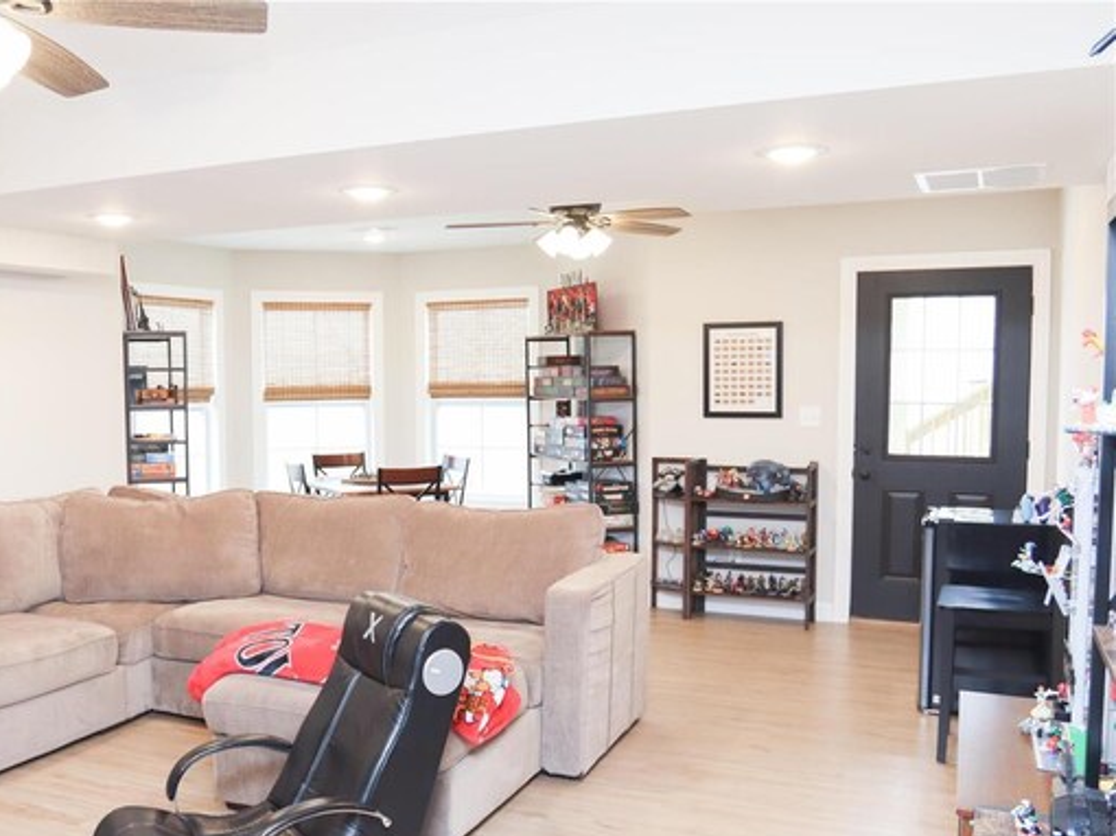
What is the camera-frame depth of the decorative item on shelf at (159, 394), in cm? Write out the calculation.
Edges: (134, 395), (186, 395)
Physical size parallel to the image plane ≈ 31.3 cm
Size in the image = 186 - 134 = 52 px
Focal length ≈ 1070 px
Depth = focal length * physical size / size in the image = 1070 * 31.3 / 52 = 644.1 cm
